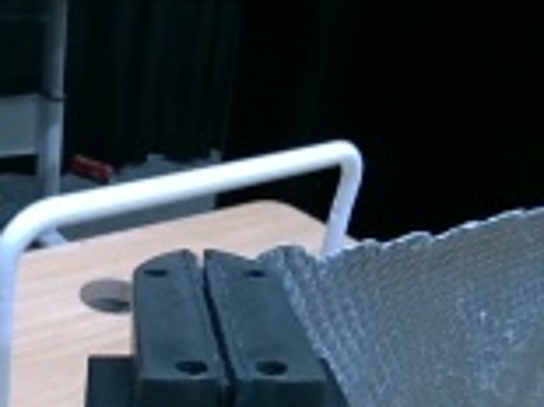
Question: Of the point at (240, 124) and the cloth @ (521, 345), which lies nearer to the camera? Tell me briefly.
Answer: Should be the cloth @ (521, 345).

Question: What is the distance between the camera and the point at (68, 163)? Tell me briefly.
Answer: Close to 7.8 ft.

Question: Distance of the point at (257, 40) from the lens? Tell me briefly.
Answer: The point at (257, 40) sits about 5.1 ft away.

Question: is the point at (75, 8) nearer to camera compared to the point at (40, 349)
Answer: No.

Question: Give me the direct distance from the cloth @ (521, 345) to the point at (408, 275). Tell me briefly.
Answer: About 0.2 ft.

Question: Judging from the image, how far is the point at (240, 124) from the point at (75, 8)? Tell me briefly.
Answer: Roughly 2.9 ft.

Question: Does the camera see the point at (184, 110) from a shorter distance than the point at (408, 275)?
Answer: No.

Question: What's the as-the-crow-flies distance from the point at (184, 110) to the point at (68, 163)? Tell me briefly.
Answer: The distance is about 1.5 ft.

